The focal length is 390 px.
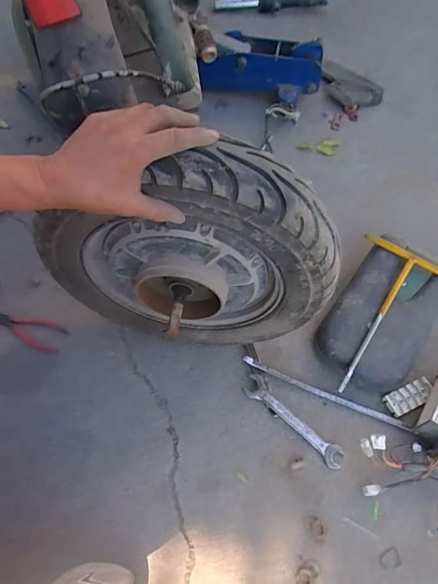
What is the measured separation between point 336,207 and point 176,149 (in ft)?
1.907

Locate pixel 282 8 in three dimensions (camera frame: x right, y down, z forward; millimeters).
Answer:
(202, -908, 1252)

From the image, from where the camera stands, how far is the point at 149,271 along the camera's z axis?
1.567 ft

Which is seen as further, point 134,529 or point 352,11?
point 352,11

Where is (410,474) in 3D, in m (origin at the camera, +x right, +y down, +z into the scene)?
(0.283, 0.270, 0.578)

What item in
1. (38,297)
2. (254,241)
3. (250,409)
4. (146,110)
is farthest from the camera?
(38,297)

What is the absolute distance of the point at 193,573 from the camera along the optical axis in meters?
0.535

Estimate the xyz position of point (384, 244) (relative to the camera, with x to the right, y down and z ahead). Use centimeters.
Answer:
(30.0, -8.6, 70.8)

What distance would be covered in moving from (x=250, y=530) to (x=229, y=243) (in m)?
0.413

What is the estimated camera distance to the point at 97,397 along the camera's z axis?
649 mm

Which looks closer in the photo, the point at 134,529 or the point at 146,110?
the point at 146,110

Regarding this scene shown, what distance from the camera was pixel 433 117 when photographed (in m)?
1.017

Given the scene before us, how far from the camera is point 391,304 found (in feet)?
2.197

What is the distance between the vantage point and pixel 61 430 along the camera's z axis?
2.045 feet

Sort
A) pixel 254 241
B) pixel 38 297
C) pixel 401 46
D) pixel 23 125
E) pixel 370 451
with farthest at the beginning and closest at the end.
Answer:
pixel 401 46 → pixel 23 125 → pixel 38 297 → pixel 370 451 → pixel 254 241

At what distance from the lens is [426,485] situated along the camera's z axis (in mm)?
591

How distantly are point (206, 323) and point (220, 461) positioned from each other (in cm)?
21.5

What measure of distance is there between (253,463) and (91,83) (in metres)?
0.573

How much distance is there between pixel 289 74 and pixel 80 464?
38.85 inches

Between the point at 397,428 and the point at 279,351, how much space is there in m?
0.221

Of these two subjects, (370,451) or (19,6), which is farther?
(370,451)

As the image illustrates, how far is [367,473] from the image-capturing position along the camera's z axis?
0.596 metres

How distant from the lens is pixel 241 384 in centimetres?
66.3
